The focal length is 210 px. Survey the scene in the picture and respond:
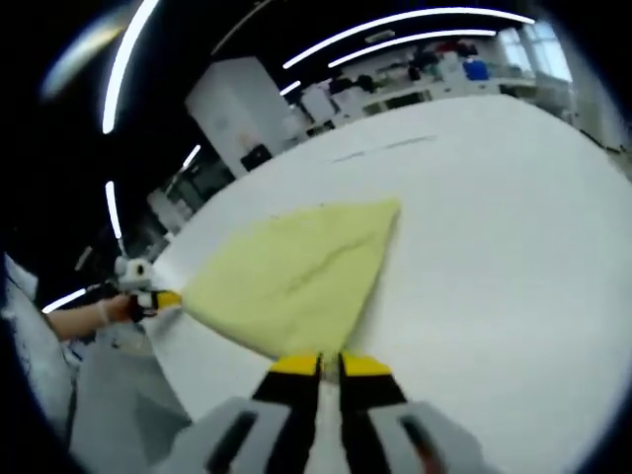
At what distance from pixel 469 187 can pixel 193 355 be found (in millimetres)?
421

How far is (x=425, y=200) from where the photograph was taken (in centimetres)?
21.9

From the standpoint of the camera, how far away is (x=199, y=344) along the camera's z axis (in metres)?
0.23

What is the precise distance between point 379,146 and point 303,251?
361 millimetres

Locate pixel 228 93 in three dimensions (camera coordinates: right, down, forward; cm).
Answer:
(-133.6, -221.8, 195.4)

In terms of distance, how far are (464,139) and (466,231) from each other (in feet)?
0.88

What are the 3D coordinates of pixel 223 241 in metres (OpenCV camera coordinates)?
(-0.258, -0.034, 0.478)

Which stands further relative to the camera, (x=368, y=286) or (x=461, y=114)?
(x=461, y=114)

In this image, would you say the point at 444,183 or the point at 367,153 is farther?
the point at 367,153

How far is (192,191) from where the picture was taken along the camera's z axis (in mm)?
4711

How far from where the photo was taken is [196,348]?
8.99 inches

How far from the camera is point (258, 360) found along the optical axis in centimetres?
17.1

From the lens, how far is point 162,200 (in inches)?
167.02

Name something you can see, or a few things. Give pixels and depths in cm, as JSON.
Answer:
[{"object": "garment", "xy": [292, 272], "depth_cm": 20.5}]

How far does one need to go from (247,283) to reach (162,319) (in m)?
0.34

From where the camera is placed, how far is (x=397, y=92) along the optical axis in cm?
174.6

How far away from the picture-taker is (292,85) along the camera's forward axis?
3727 mm

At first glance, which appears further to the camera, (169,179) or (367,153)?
(169,179)
